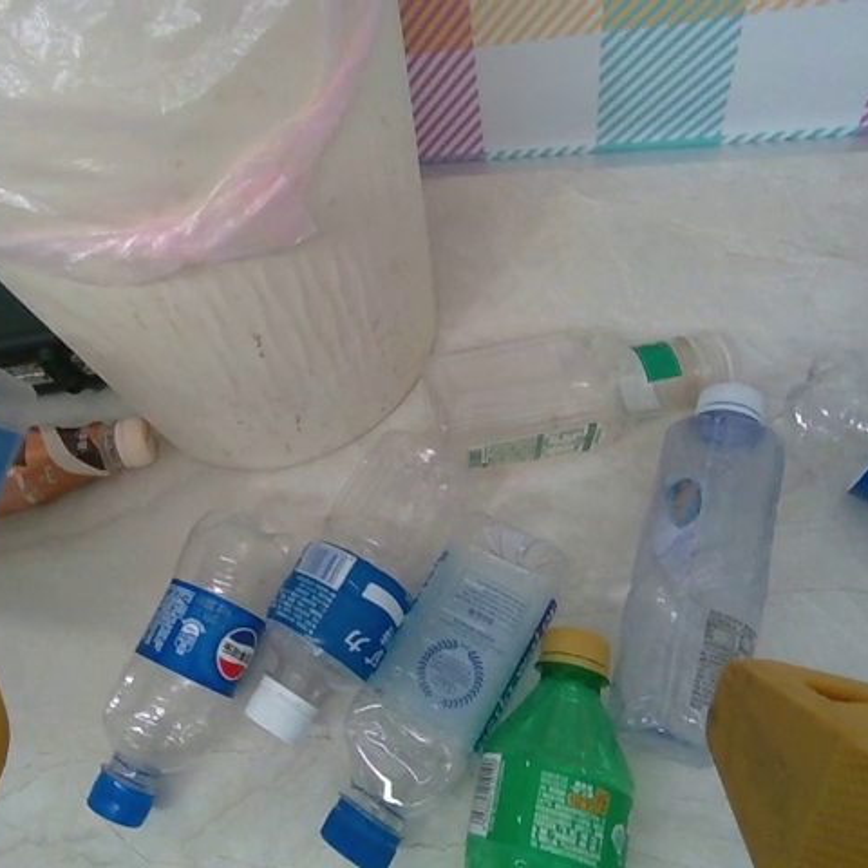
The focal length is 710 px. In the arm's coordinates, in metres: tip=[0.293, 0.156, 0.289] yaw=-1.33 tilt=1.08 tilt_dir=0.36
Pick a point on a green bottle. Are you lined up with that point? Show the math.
Green bottle: at (556, 785)
Going straight down, the gripper lands at: (487, 851)
Error right in the image ≈ 0.030 m
Error up in the image ≈ 0.020 m
Image right, in the arm's axes = (cos(yaw), sin(yaw)) = (cos(-1.33), sin(-1.33)) = (0.238, -0.971)
Image up, in the arm's axes = (-sin(yaw), cos(yaw)) = (0.971, 0.238)
Move = error right × image right + error up × image up = 0.030 × (0.238, -0.971) + 0.020 × (0.971, 0.238) = (0.027, -0.024) m
Goal = tip + move = (0.293, 0.156) + (0.027, -0.024) = (0.320, 0.132) m
Distance to move = √(0.027² + (-0.024)²) = 0.036 m
Lined up (within 0.02 m)? 0.036 ≥ 0.02, so no
